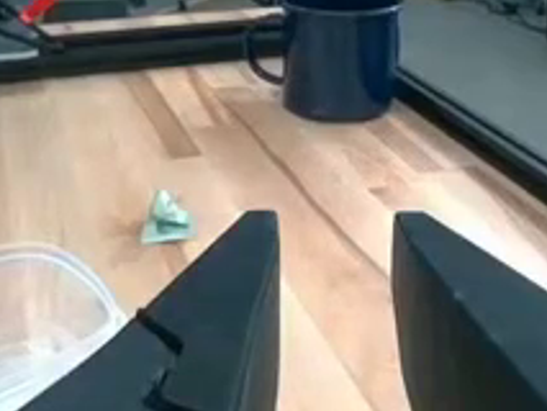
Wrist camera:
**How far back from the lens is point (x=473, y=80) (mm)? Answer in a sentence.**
The estimated depth of point (x=473, y=80) from the camera is 3007 millimeters.

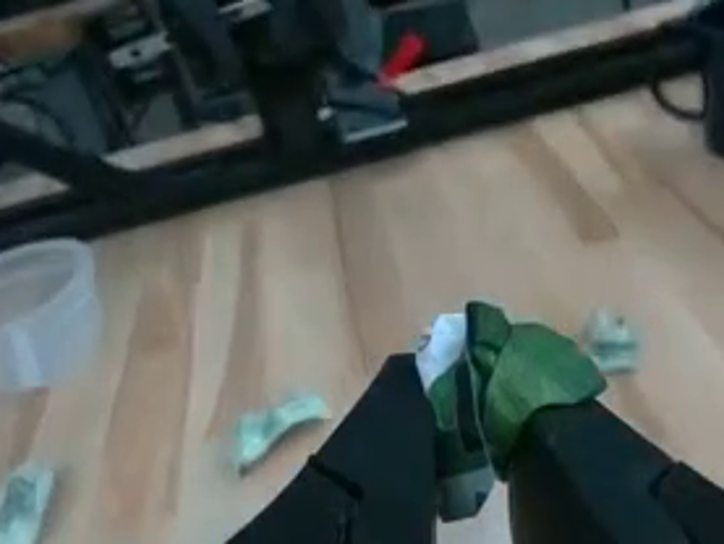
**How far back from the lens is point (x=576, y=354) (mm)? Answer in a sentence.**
The estimated depth of point (x=576, y=354) from the camera is 98 millimeters.

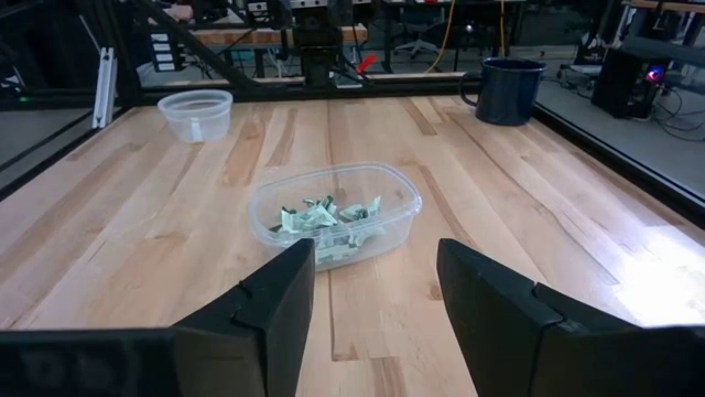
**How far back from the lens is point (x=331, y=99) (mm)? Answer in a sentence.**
The estimated depth of point (x=331, y=99) from the camera is 690 millimeters.

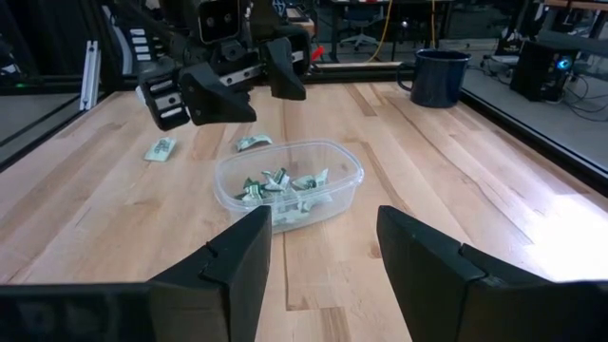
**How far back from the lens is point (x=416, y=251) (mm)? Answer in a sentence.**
The estimated depth of point (x=416, y=251) from the camera is 79 millimeters.

